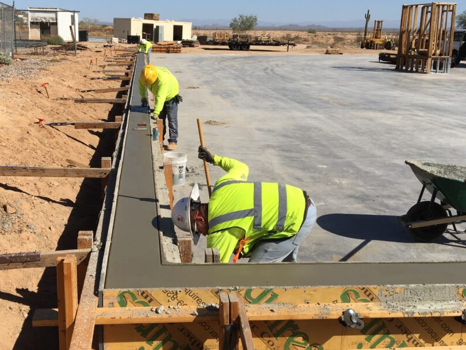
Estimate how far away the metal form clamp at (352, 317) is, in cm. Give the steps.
Edges: (341, 321), (363, 321)
Actual size ≈ 12.5 cm
Size in pixels = 363 − 341 = 22 px
Focal length ≈ 470 px
Depth = focal length × actual size ÷ size in pixels = 470 × 12.5 ÷ 22 = 267.0 cm
